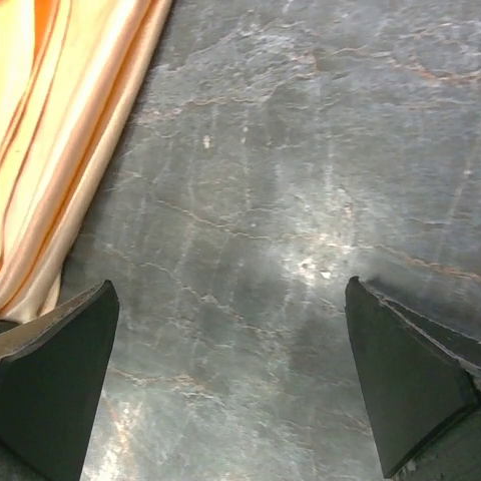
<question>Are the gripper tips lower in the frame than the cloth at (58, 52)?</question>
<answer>Yes.</answer>
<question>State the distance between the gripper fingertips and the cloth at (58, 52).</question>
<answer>Estimated at 187 millimetres.</answer>
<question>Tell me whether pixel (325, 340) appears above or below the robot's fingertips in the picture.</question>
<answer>In the picture, pixel (325, 340) is below the robot's fingertips.</answer>
